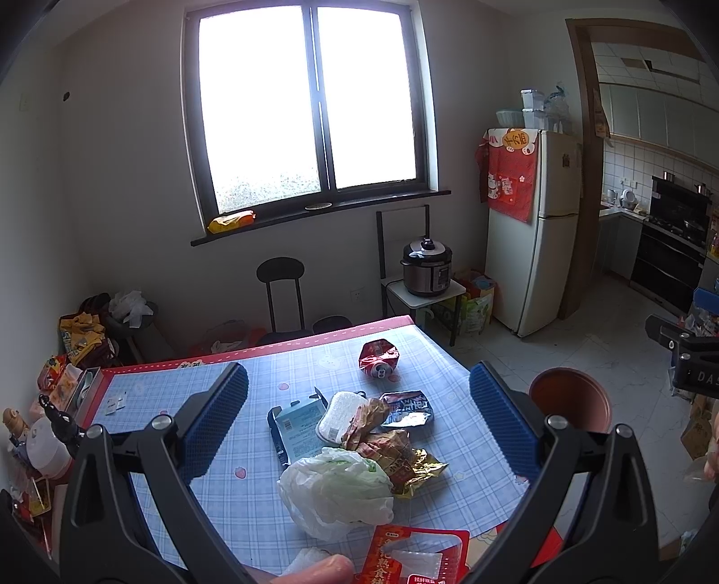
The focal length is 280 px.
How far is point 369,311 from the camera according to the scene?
183.8 cm

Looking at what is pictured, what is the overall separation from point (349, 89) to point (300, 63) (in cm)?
34.1

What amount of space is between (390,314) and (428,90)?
1.490 metres

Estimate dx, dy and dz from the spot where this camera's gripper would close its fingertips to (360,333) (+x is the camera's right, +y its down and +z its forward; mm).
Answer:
(0, 96, 657)

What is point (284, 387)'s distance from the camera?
626mm

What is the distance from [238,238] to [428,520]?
1.389 m

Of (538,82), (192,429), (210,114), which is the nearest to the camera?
(192,429)

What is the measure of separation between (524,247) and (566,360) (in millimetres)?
810

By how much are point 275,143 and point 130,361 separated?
4.573 feet

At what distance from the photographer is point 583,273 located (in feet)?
5.341

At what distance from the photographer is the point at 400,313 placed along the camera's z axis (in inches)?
64.86

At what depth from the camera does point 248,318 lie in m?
1.508

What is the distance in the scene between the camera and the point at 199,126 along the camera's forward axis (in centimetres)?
107.7

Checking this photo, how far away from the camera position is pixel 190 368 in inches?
27.22

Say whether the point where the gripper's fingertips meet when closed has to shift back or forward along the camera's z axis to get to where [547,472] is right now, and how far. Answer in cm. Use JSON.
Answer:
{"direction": "back", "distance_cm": 8.5}

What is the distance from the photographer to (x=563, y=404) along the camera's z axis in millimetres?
585

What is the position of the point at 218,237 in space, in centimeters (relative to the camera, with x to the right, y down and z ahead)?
(-71.0, -25.2, 124.5)

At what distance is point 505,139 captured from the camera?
1.326 m

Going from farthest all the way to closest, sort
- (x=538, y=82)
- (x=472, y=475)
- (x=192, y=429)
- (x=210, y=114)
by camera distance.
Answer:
(x=538, y=82), (x=210, y=114), (x=472, y=475), (x=192, y=429)

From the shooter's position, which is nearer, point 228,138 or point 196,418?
point 196,418

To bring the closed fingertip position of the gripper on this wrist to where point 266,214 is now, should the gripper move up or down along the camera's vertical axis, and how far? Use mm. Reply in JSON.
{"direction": "up", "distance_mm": 432}

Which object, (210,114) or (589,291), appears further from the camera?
(589,291)

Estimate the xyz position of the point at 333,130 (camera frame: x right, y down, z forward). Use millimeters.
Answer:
(-155, -906, 1403)

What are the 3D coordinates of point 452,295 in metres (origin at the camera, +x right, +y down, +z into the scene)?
(0.514, 0.042, 1.488)

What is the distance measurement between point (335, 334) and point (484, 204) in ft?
5.190

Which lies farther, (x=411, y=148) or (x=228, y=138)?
(x=411, y=148)

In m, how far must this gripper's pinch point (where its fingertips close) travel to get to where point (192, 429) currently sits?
0.084
